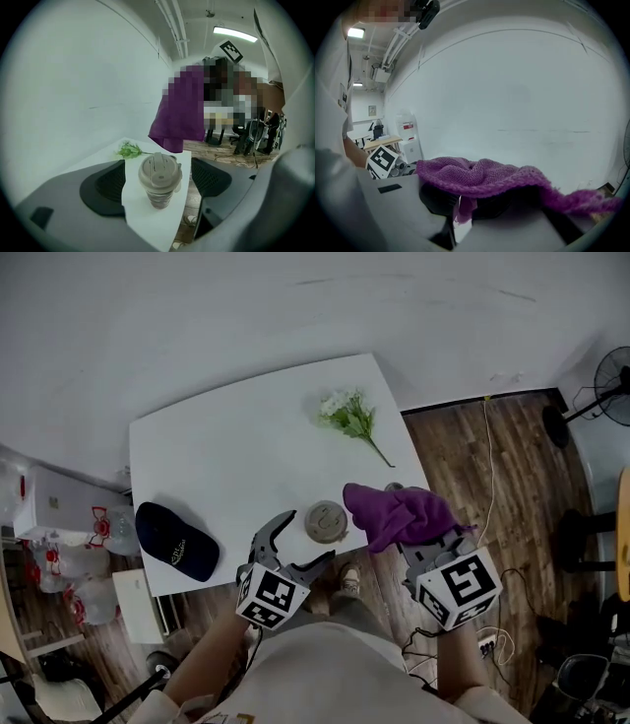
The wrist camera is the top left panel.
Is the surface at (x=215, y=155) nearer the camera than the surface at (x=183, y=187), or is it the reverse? The surface at (x=183, y=187).
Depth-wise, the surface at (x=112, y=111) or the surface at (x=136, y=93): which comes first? The surface at (x=112, y=111).
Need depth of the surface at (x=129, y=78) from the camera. ~71.1 centimeters.
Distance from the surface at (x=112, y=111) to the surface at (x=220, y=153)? ~193.5 centimeters.
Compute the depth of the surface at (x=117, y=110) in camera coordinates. ~63.2 centimeters.
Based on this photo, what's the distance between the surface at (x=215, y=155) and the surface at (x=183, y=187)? ~145.0 centimeters.
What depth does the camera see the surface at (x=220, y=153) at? ~120.6 centimeters.
